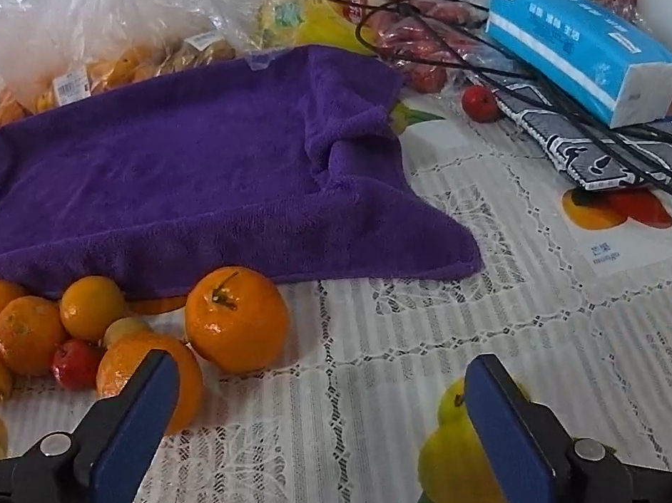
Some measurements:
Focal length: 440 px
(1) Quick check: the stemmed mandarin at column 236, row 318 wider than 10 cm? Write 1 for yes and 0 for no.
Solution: 0
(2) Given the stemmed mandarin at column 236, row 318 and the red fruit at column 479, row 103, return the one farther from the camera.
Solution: I think the red fruit.
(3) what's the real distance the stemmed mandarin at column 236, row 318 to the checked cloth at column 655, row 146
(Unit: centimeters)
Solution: About 29 cm, straight-line.
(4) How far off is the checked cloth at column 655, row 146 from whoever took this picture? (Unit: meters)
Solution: About 0.23 m from the camera.
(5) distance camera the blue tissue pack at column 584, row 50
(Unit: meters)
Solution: Estimated at 0.24 m.
